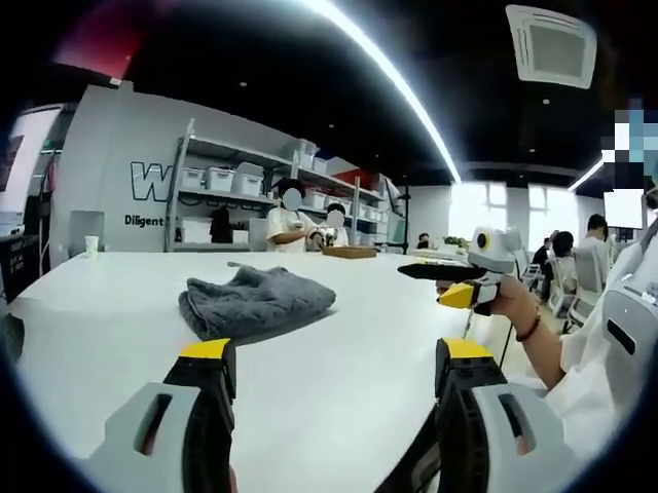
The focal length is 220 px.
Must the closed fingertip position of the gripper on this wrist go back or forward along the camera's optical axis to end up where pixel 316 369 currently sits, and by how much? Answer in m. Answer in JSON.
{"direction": "forward", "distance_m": 0.087}

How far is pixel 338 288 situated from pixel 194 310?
1.302ft

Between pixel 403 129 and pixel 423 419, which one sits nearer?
pixel 423 419

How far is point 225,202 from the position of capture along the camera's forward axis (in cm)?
264.4

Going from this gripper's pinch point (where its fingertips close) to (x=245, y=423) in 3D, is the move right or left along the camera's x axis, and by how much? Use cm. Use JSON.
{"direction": "left", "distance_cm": 6.4}

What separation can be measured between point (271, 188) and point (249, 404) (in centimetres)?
327.2

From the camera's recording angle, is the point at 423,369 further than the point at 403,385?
Yes

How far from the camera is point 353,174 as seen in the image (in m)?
4.77

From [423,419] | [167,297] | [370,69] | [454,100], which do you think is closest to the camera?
[423,419]

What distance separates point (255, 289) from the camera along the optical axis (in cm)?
33.9

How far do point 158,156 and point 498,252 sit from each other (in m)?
3.02

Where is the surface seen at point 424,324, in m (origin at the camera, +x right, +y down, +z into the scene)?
(0.164, 0.141, 0.351)

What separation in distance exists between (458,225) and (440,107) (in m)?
3.31

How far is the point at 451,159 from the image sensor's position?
3.62 meters

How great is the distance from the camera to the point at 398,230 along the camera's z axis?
7.454 ft

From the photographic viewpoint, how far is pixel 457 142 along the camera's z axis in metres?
3.40

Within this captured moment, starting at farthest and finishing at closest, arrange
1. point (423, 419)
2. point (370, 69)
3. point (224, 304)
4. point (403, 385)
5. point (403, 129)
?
point (403, 129), point (370, 69), point (224, 304), point (403, 385), point (423, 419)

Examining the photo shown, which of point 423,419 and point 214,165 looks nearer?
point 423,419

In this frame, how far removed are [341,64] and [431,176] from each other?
13.639ft

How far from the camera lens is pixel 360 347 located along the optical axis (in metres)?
0.27

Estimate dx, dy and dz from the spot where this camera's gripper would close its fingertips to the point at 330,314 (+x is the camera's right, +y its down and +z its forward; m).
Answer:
(-0.002, 0.075, 0.262)

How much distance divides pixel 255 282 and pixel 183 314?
0.461 ft

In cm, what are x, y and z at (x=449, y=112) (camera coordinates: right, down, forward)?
(180.4, -206.3, 253.9)

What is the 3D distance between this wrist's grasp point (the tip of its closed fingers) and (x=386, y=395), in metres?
0.12

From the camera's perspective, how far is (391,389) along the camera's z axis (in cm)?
17.7

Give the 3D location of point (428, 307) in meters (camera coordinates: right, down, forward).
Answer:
(0.215, 0.139, 0.446)

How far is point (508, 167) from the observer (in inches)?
145.16
